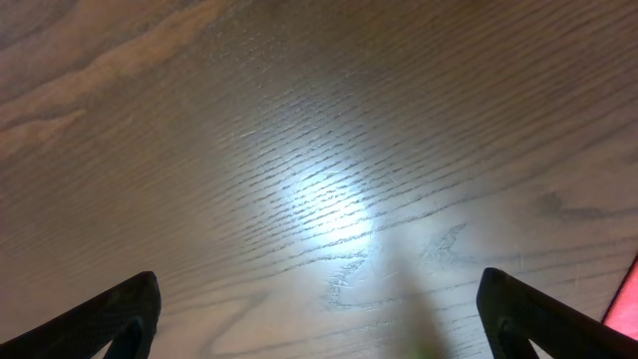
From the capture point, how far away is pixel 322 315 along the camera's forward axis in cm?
26.7

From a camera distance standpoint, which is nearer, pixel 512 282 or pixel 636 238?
pixel 512 282

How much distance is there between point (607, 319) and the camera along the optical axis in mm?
244

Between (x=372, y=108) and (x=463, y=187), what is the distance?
0.261ft

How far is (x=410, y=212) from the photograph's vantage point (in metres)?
0.218

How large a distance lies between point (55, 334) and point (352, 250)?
190 millimetres

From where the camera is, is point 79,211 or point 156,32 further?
point 79,211

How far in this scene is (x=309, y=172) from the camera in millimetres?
210

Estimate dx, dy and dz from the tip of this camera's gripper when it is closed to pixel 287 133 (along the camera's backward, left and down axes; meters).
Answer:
(-0.105, 0.017, -0.063)

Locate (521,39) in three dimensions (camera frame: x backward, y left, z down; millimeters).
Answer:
(-167, -108, -73)

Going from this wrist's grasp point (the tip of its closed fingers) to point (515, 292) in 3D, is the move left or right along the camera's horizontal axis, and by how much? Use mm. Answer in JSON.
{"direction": "right", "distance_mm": 49}

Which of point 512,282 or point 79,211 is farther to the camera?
point 79,211

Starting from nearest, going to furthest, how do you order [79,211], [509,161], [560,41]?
[560,41] → [509,161] → [79,211]

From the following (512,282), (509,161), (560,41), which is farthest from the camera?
(509,161)

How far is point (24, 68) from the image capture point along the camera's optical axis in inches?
7.65

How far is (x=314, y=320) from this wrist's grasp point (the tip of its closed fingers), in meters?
0.194

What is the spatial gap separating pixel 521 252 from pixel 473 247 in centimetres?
3.4

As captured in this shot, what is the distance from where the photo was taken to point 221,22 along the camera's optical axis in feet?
0.574

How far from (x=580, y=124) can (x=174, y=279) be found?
30.0 cm

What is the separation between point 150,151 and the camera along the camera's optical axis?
0.212 metres

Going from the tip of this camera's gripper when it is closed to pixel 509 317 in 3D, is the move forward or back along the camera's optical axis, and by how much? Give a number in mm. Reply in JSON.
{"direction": "back", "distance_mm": 18}

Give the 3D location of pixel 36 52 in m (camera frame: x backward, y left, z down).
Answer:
(-0.189, 0.165, -0.074)

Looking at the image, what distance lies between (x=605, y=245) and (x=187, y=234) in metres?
0.294

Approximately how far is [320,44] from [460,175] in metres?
0.117

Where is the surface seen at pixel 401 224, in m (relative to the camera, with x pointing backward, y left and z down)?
(-0.223, -0.059, 0.032)

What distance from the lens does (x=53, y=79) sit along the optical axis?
0.643 feet

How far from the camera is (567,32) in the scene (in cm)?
16.4
